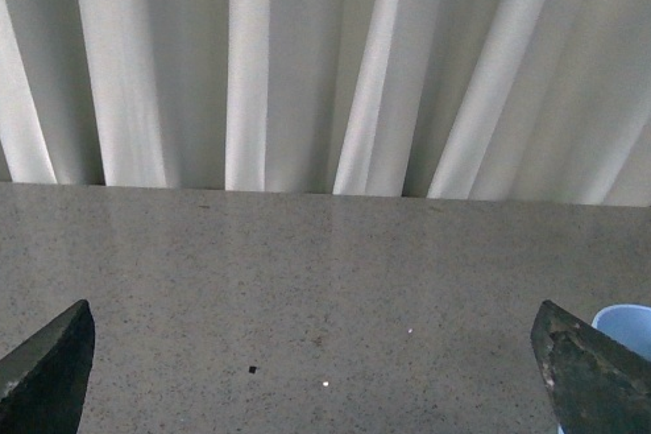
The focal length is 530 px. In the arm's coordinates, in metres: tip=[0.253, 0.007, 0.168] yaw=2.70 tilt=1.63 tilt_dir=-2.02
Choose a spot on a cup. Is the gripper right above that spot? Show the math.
Cup: pixel (647, 330)
Where the gripper would land: below the image
Error right in the image ≈ 0.257 m
Error up in the image ≈ 0.192 m
Image right, in the arm's axes = (cos(yaw), sin(yaw)) = (cos(2.70), sin(2.70)) = (-0.904, 0.427)
Image up, in the arm's axes = (-sin(yaw), cos(yaw)) = (-0.427, -0.904)
Move = error right × image right + error up × image up = 0.257 × (-0.904, 0.427) + 0.192 × (-0.427, -0.904) = (-0.314, -0.064) m
Goal = tip + move = (0.253, 0.007) + (-0.314, -0.064) = (-0.061, -0.057) m
Distance to move = √((-0.314)² + (-0.064)²) = 0.320 m
Lined up (within 0.02 m)? 0.320 ≥ 0.02, so no
